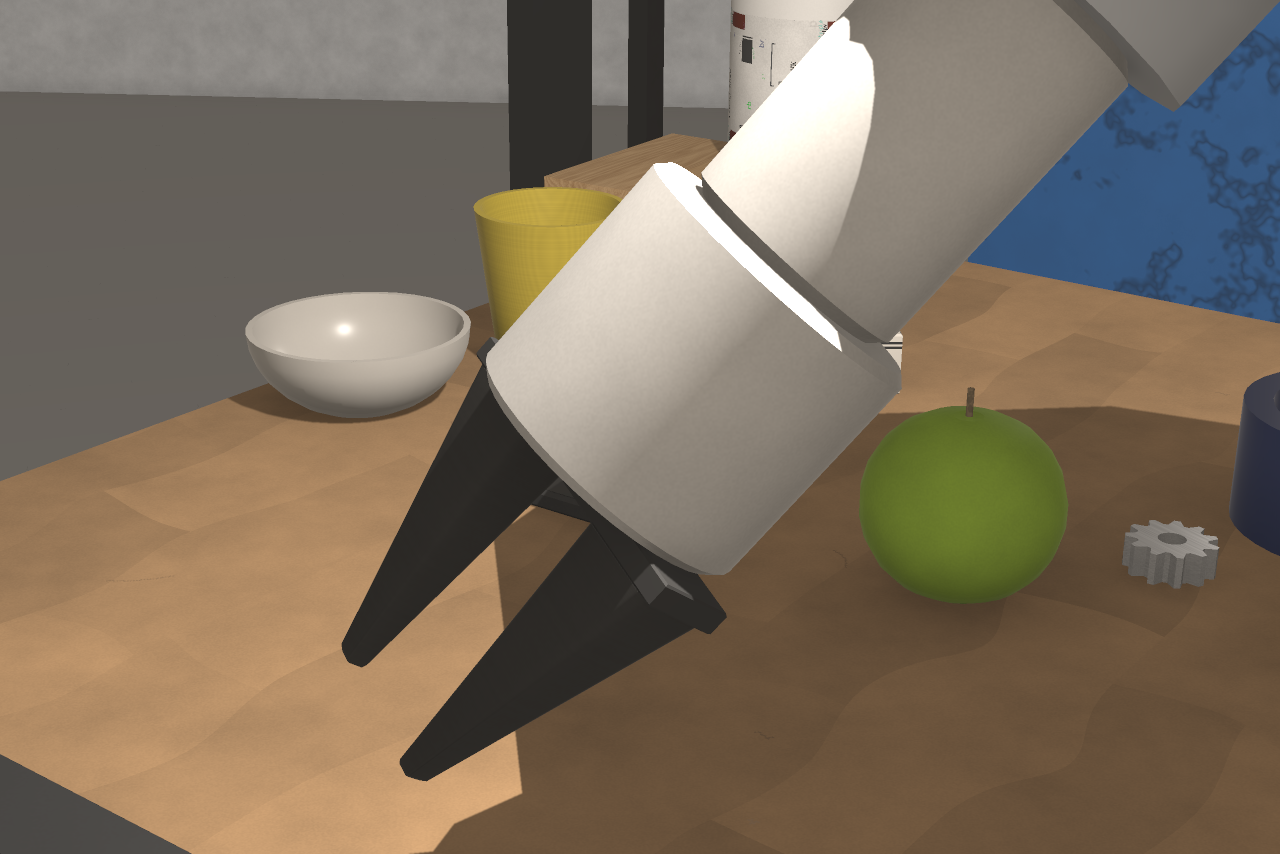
Who's closer to the camera, the bowl seen at (359, 339) or the gear seen at (1170, 553)?
gear
Find the distance between the surface at (295, 370) and the camera. Report lengths in centimetres. Round it. Number only.
81
Which is nearer to the camera, would you say: the surface at (751, 394) or the surface at (297, 320)?
surface at (751, 394)
Guess how far the surface at (1100, 221) is from the lens. Report lengths in centimetres. Round it. Number only.
140
Range to the surface at (193, 122)? Report lengths in centimetres. Round it. Number only.
419
Find the depth of the surface at (886, 131). Report lengths in centimetres. Round it. Number only.
37
